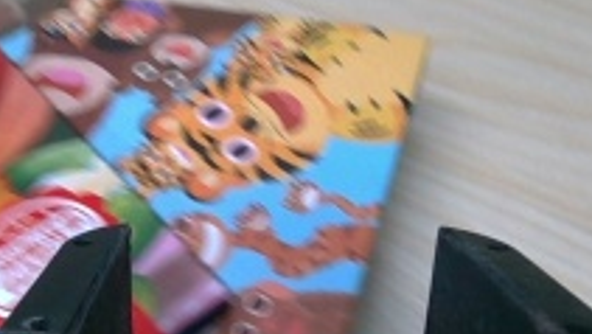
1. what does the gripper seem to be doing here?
Probably moving in to pick up a book
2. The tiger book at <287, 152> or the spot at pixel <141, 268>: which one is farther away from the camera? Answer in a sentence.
Of the two, the tiger book at <287, 152> and the spot at pixel <141, 268>, the farther is the tiger book at <287, 152>.
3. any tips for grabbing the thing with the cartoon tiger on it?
Grip it by an edge with light, even pressure so the printed cover doesn't get bent or scratched.
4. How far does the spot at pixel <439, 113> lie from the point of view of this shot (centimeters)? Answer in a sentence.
The picture puts the spot at pixel <439, 113> at a depth of 19.8 centimetres.
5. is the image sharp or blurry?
It's quite blurry and low-res, so fine details on the printed artwork are lost.
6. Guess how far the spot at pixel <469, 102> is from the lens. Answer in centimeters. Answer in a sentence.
Seen from the camera, the spot at pixel <469, 102> lies at a depth of 20.1 centimetres.
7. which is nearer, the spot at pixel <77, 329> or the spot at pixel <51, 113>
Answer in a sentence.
Of the spot at pixel <77, 329> and the spot at pixel <51, 113>, the shallower in depth is the spot at pixel <77, 329>.
